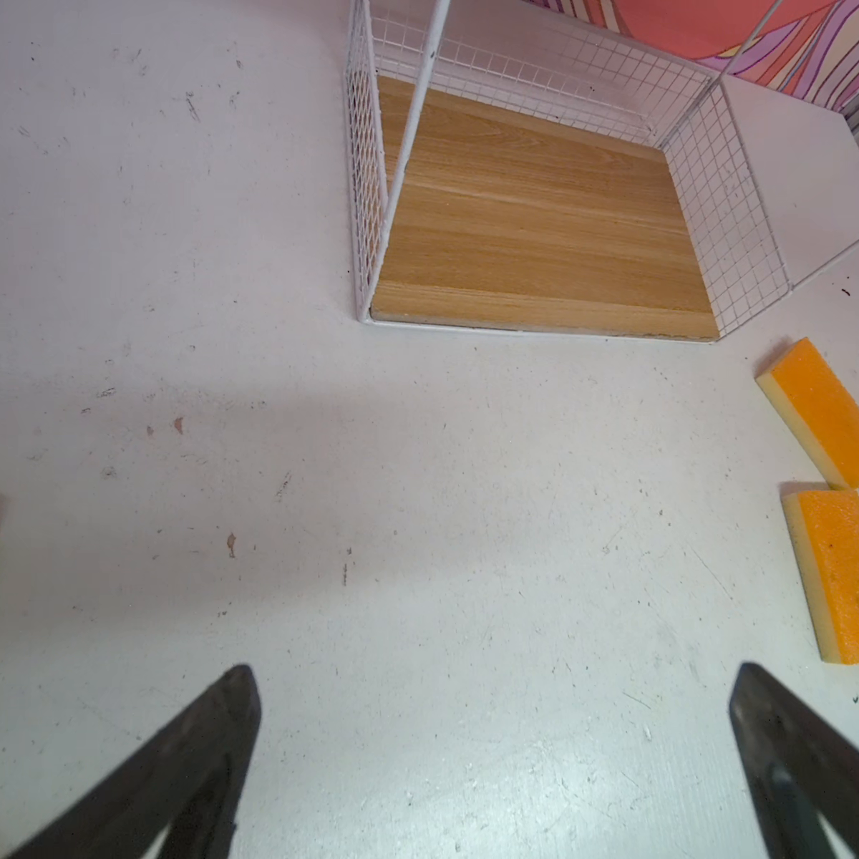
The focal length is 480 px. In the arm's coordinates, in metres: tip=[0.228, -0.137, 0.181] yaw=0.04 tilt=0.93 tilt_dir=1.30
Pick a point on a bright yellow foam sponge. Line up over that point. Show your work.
Bright yellow foam sponge: at (825, 419)
Going straight down, the gripper lands at: (356, 666)
Error right in the picture ≈ 0.378 m
Error up in the picture ≈ 0.174 m
Picture right, in the arm's axes = (cos(yaw), sin(yaw)) = (cos(0.04), sin(0.04)) = (0.999, 0.040)
Picture up, in the arm's axes = (-sin(yaw), cos(yaw)) = (-0.040, 0.999)
Move = error right × picture right + error up × picture up = 0.378 × (0.999, 0.040) + 0.174 × (-0.040, 0.999) = (0.371, 0.189) m
Goal = tip + move = (0.228, -0.137) + (0.371, 0.189) = (0.599, 0.052) m
Length of the move = √(0.371² + 0.189²) = 0.416 m
Lined up already (within 0.02 m)? 0.416 ≥ 0.02, so no
